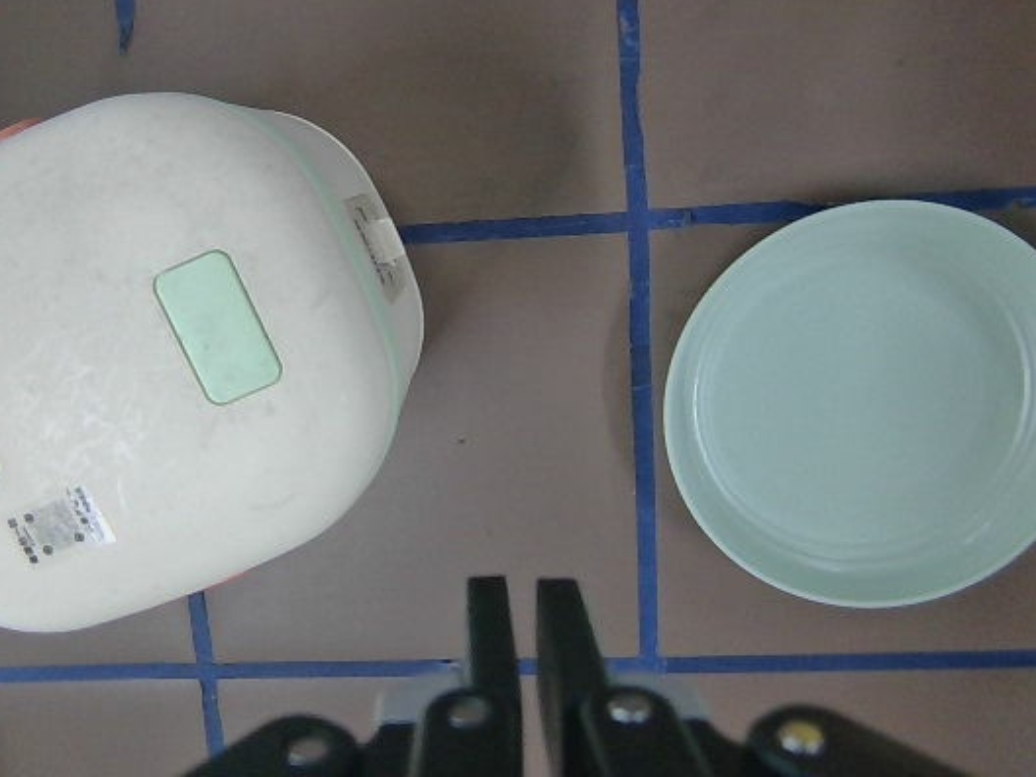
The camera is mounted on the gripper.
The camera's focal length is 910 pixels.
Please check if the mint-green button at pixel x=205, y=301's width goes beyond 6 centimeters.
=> no
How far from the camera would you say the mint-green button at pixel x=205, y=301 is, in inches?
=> 11 inches
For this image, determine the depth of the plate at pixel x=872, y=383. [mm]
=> 444 millimeters
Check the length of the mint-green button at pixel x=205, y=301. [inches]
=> 2 inches
